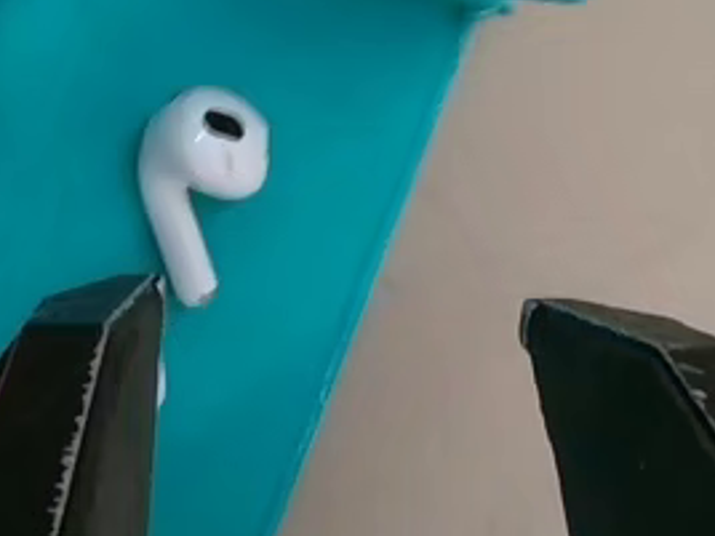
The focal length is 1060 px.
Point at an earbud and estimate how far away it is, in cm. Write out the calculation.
Position in the image: (201, 169)
Opposite edges: (160, 256), (231, 95)
Apparent span = √((231 − 160)² + (256 − 95)²) = 176 px
Real span ≈ 2.5 cm
Distance = focal length × real span / apparent span = 1060 × 2.5 / 176 = 15.1 cm
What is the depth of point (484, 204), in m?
0.164
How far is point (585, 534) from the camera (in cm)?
8.6
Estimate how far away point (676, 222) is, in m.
0.175
